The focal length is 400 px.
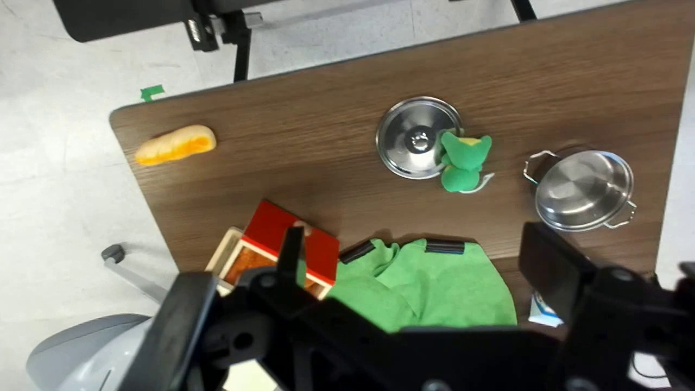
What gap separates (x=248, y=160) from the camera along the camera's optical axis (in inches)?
19.66

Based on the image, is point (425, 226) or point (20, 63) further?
point (20, 63)

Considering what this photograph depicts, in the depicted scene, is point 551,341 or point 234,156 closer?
point 551,341

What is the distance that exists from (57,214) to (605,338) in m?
1.768

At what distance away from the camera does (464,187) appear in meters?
0.454

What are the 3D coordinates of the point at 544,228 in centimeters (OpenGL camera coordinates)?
(7.3, -1.2, -14.9)

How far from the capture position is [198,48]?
395mm

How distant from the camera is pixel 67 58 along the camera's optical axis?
1.169 m

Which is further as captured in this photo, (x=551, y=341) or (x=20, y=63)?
(x=20, y=63)

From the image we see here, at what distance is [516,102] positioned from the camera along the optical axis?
1.442 feet

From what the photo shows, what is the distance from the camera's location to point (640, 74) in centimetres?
41.6

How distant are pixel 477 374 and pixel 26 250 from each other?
6.373 ft

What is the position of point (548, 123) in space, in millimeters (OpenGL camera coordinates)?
(223, 83, -446)

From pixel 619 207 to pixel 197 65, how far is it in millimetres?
1101

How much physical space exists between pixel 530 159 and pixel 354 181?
20.9cm

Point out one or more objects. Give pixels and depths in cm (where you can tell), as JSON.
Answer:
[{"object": "green plush toy", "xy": [464, 159], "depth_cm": 43.8}, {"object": "pot lid", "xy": [404, 138], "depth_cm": 46.5}, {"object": "carton", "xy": [544, 312]}]

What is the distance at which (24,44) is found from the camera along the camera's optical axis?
1.157m

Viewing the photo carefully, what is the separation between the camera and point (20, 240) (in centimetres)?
151.9
